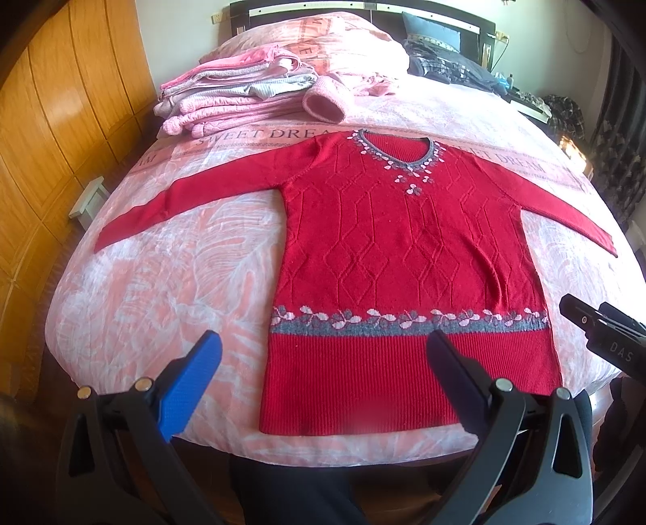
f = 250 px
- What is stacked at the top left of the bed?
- Folded pink and grey bedding
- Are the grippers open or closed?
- Both grippers are open.
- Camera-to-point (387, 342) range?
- approx. 25.9 cm
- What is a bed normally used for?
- It is used for sleeping or resting on.
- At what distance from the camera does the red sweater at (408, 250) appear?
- approx. 32.6 cm
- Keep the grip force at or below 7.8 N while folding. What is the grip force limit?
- The grip force limit is 7.8 N.
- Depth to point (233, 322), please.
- approx. 27.7 cm
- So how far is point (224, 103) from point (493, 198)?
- approx. 67.4 cm
